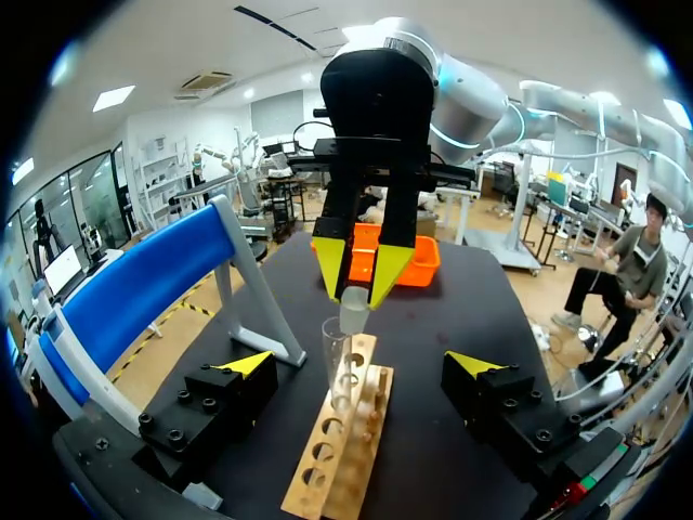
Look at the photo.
Work out whether the surface at (x=246, y=267) or the surface at (x=433, y=349) is the more distant one.
=> The surface at (x=433, y=349) is the farther one.
Say whether the surface at (x=264, y=232) is located less than 200 cm from the camera that shot this.
=> No.
At what distance from the camera does the surface at (x=395, y=405) appear? Measure in cm. Round it.
=> 29 cm from the camera.
Estimate, in the real 3D scene, the distance from the surface at (x=395, y=405) to the surface at (x=246, y=267). Measure in cm. Round it.
=> approx 28 cm
